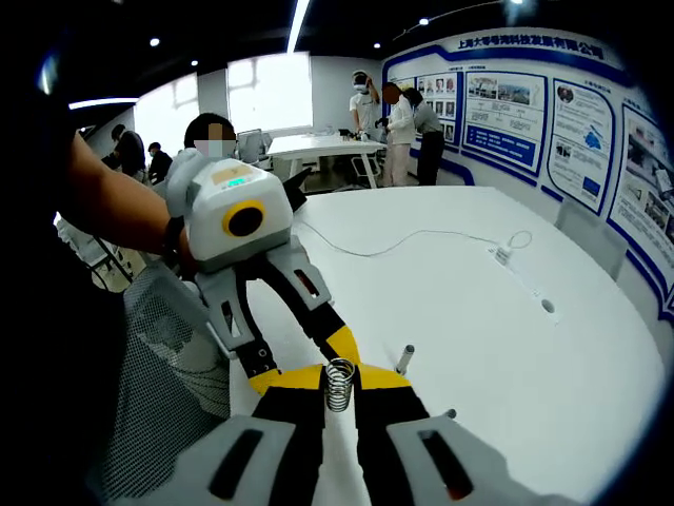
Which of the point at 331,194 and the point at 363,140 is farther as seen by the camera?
the point at 363,140

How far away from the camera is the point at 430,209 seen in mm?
670

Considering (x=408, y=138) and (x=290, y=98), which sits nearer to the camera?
(x=408, y=138)

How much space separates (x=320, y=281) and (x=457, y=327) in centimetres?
26.0

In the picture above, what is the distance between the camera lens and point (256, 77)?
9.993 ft

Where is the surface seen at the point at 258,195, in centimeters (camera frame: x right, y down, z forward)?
(-4.7, -3.7, 11.8)

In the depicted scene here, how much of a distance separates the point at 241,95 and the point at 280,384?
196.06 inches

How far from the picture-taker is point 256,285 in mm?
398

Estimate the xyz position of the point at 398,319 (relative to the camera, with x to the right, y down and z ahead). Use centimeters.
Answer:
(9.0, 9.3, 33.0)

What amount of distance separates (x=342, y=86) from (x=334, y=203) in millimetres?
4441

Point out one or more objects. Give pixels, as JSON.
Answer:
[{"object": "spring", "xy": [337, 384]}]

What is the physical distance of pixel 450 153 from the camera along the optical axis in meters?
2.569

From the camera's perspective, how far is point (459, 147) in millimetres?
2350

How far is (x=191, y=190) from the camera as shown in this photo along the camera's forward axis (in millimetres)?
110

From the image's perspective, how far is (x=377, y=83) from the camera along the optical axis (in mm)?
3632

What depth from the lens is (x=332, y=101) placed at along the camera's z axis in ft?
12.203

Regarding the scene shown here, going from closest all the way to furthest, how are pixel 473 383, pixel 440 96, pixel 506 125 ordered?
pixel 473 383
pixel 506 125
pixel 440 96

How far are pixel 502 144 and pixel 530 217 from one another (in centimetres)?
173.2
